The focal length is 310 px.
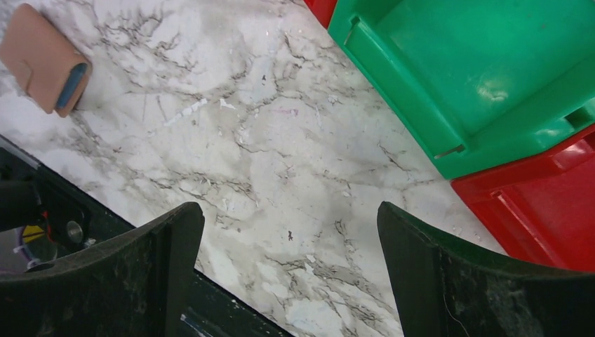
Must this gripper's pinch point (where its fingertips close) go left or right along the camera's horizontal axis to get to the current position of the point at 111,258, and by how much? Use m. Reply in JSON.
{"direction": "left", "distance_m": 0.045}

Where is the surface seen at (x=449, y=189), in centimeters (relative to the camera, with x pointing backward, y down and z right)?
(-21.1, 1.4, 10.4)

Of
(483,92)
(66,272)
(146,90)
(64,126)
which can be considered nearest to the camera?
(66,272)

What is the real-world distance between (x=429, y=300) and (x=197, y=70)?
26.0cm

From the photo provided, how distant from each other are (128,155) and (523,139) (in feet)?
1.135

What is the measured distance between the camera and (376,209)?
23.3cm

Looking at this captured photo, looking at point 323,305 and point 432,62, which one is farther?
point 323,305

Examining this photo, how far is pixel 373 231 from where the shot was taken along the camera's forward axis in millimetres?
238

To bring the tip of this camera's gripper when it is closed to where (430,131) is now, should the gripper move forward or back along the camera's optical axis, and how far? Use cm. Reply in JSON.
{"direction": "forward", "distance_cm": 2.3}

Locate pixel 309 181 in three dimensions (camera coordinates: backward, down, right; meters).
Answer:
(-0.251, 0.009, 0.008)

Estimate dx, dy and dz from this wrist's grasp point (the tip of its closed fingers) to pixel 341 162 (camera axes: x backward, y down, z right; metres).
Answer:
(-0.088, -0.025, 0.038)

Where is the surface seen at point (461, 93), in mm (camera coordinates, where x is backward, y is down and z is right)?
(-197, -50, 105)

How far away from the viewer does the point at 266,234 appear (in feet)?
0.910

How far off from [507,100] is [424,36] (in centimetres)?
6.6

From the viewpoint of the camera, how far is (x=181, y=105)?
0.947 ft

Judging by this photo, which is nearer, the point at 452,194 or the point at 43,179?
the point at 452,194

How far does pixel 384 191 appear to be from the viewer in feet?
0.749

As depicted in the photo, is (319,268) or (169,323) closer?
(169,323)

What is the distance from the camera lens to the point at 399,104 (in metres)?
0.177

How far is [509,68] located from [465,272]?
0.169 metres

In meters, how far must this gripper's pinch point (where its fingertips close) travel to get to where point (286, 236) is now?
0.127

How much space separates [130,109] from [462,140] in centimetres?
30.9

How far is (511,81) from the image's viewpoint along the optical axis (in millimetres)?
185

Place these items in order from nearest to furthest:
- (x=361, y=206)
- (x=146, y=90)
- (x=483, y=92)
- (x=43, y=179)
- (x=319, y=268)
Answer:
1. (x=483, y=92)
2. (x=361, y=206)
3. (x=319, y=268)
4. (x=146, y=90)
5. (x=43, y=179)

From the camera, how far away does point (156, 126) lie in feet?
1.002

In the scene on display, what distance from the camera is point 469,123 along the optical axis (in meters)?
0.198

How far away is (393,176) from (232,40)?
173 mm
